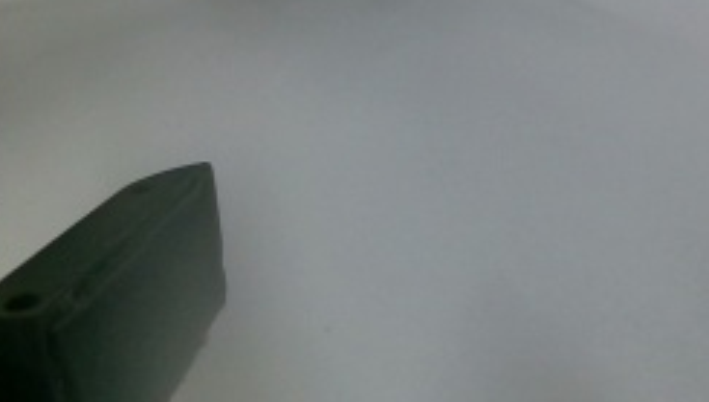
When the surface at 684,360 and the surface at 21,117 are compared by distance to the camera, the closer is the surface at 684,360.
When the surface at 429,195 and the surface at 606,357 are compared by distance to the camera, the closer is the surface at 606,357.
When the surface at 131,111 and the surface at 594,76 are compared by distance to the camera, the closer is the surface at 594,76.
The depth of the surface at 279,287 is 232 millimetres.
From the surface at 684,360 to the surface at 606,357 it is 22 millimetres.
